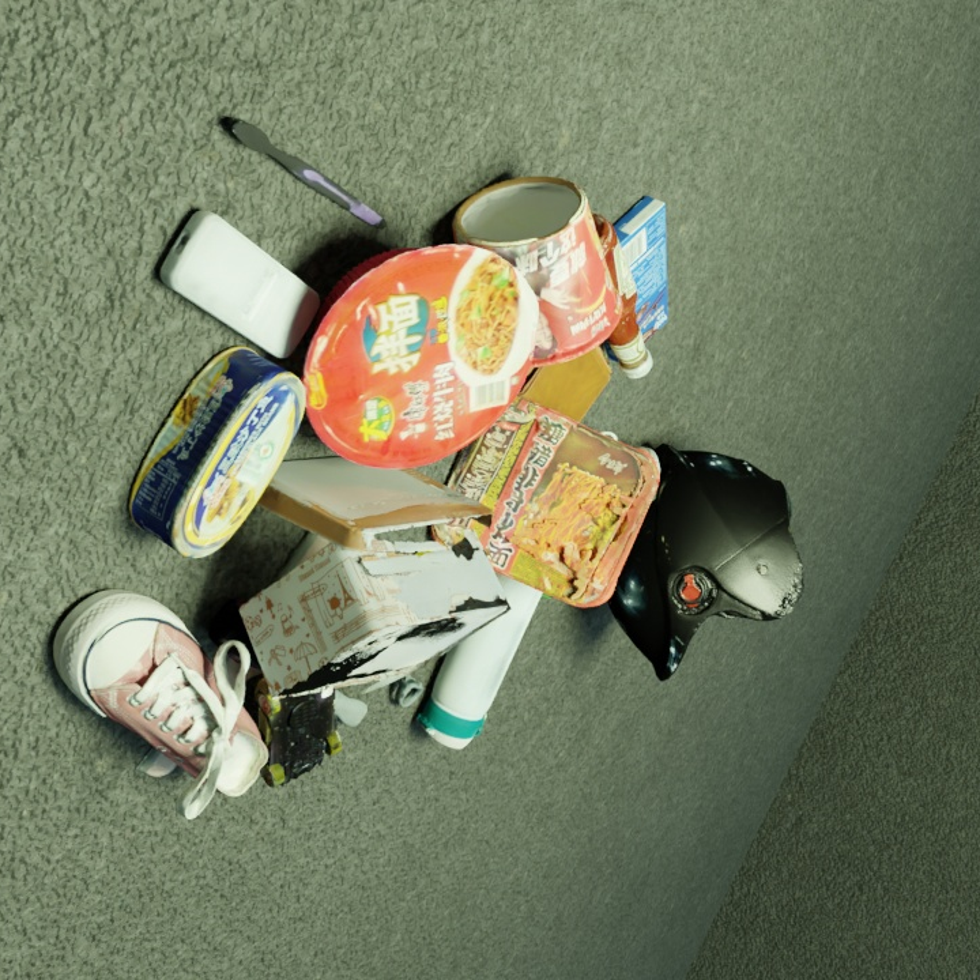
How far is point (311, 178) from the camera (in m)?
0.85
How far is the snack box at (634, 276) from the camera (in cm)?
127.5
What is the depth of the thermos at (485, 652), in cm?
131.4
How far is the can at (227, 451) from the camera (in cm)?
87.1
